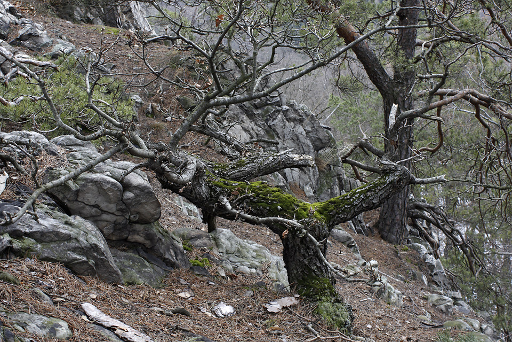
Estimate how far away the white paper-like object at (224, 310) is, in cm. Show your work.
Endpoints: (213, 309), (234, 309)
True size ≈ 22.2 cm
Apparent size = 234 - 213 = 21 px
Focal length ≈ 340 px
Distance from the camera = focal length * true size / apparent size = 340 * 22.2 / 21 = 359.4 cm
